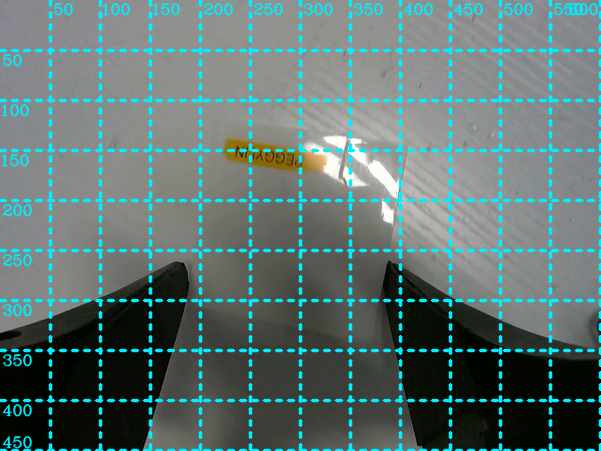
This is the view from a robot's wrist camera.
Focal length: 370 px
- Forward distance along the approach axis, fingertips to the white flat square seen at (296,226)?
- 1.5 cm.
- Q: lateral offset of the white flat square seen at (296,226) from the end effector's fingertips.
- Right 0.4 cm.
